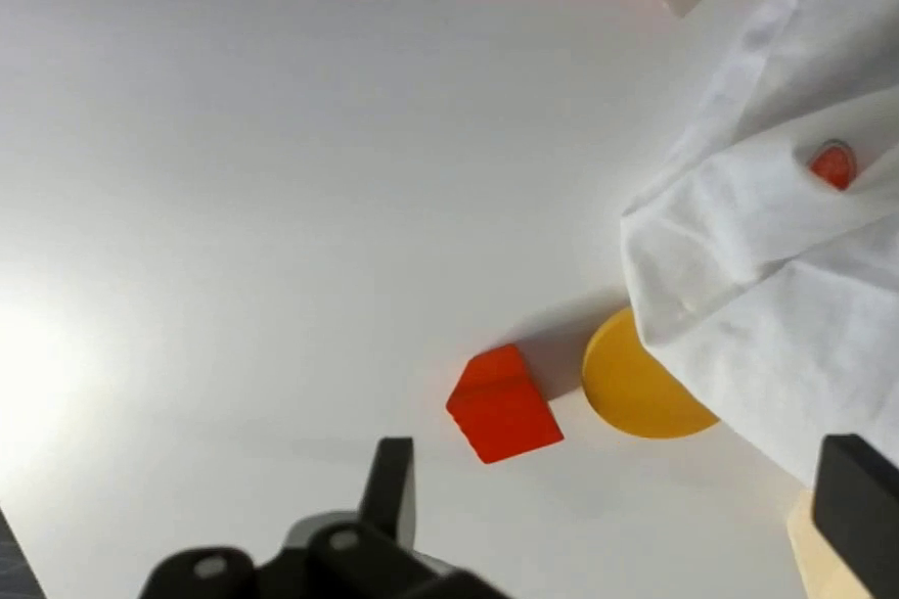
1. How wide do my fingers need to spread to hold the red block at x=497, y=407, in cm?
3.9 centimeters.
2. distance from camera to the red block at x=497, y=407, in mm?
329 millimeters.
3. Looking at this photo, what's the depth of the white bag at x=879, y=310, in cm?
22.1 centimeters.
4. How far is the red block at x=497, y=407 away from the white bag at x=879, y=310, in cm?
15.8 centimeters.
